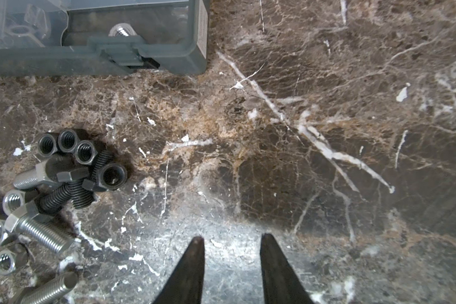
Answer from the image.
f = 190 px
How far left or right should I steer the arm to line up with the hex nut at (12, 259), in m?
left: 0.200
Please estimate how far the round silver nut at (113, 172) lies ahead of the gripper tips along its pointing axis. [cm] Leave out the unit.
7.2
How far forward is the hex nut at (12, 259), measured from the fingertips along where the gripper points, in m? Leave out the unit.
0.048
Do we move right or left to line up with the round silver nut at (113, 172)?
left
